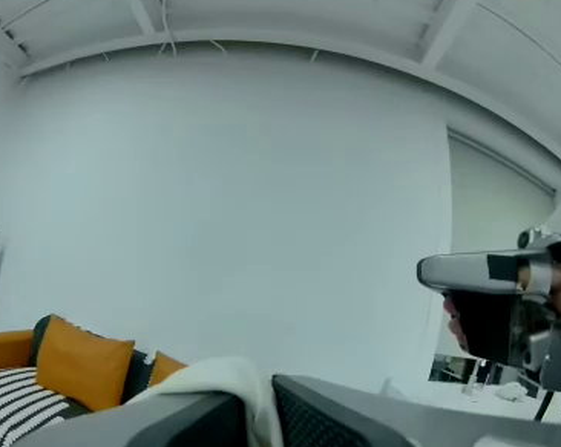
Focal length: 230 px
the spot at pixel <410, 262> compared to the spot at pixel <419, 114>, nearer	The spot at pixel <410, 262>
the spot at pixel <86, 267> camera distance	110.1 centimetres
the spot at pixel <331, 320> / the spot at pixel <244, 221> distance	66.3 centimetres
the spot at pixel <244, 221> z-depth	118.0 centimetres
3D distance between the spot at pixel <402, 251> and the spot at pixel <405, 250>	2.1 centimetres
the spot at pixel <402, 251> z-depth	114.4 centimetres
